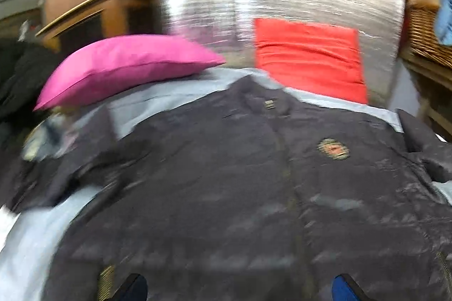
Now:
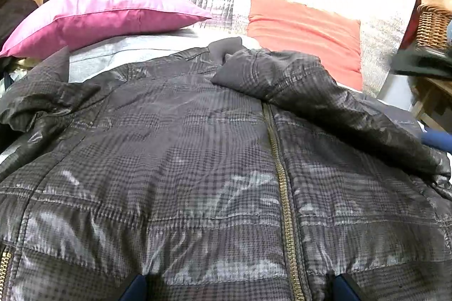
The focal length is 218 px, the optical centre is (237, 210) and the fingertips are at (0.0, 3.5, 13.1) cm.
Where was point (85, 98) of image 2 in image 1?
[139, 151]
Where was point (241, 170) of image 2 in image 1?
[264, 202]
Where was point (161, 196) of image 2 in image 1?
[209, 227]
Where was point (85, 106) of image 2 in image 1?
[140, 158]
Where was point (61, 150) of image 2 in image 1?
[133, 196]
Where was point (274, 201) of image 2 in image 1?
[287, 221]
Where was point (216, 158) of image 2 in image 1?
[247, 195]
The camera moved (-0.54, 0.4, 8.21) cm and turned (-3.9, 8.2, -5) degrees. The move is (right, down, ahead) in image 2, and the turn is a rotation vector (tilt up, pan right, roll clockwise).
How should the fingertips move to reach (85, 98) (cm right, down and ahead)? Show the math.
Same point in image 1: (139, 151)
Lens distortion: too large to triangulate
Depth by eye ≈ 17.4 cm
Right of the camera ≈ -16.8 cm
Down from the camera ≈ -12.4 cm
Offset = (right, down, depth) − fingertips = (-16.8, -12.4, 17.4) − (0.0, 3.5, 13.1) = (-16.8, -15.9, 4.3) cm
Would closing now pinch that exact spot? no
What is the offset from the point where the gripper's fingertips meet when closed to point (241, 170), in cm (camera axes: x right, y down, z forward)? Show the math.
Same point in image 1: (264, 202)
Lens distortion: small
Without the rotation = (264, 202) rotated by (3.9, -8.2, 5) degrees = (234, 188)
Parallax in y = 188 − 170 = 18 px
Pixels from centre = 188 − 210 = -22 px
Depth = (focal length × move down − pixels from centre × move ahead) ÷ parallax = (218 × 0.4 − (-22) × 8.21) ÷ 18 = (87.2 − (-180.62)) ÷ 18 = 267.82 ÷ 18 = 14.9 cm
Right of the camera = (x − centre x) × depth ÷ focal length = (241 − 237) × 14.9 ÷ 218 = 0.3 cm
Down from the camera = (y − centre y) × depth ÷ focal length = (170 − 210) × 14.9 ÷ 218 = -2.7 cm
Offset = (right, down, depth) − fingertips = (0.3, -2.7, 14.9) − (0.0, 3.5, 13.1) = (0.3, -6.2, 1.8) cm
Would closing now pinch that exact spot? no
